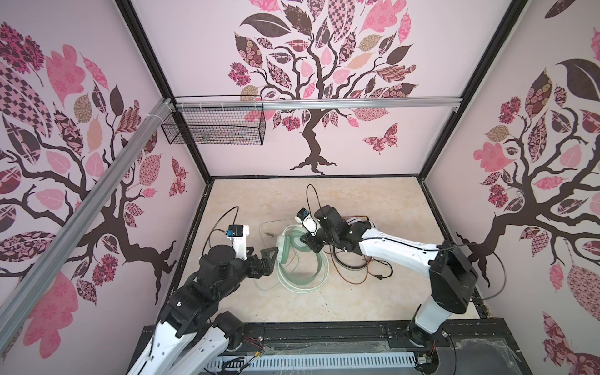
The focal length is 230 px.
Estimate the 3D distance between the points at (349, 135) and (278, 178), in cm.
43.3
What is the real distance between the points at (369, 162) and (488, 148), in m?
0.51
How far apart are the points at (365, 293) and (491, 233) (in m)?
0.52
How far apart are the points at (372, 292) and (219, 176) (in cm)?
98.6
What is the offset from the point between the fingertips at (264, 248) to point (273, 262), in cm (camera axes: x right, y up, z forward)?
3.6, -2.3, -6.2
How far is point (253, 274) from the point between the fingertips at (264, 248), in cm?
10.6
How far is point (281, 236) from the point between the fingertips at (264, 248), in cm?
11.8
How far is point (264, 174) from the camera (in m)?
1.27
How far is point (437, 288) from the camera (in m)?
0.47
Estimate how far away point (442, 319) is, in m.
0.56
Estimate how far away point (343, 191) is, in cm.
117.8
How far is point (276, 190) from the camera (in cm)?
117.6
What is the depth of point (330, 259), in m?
0.94
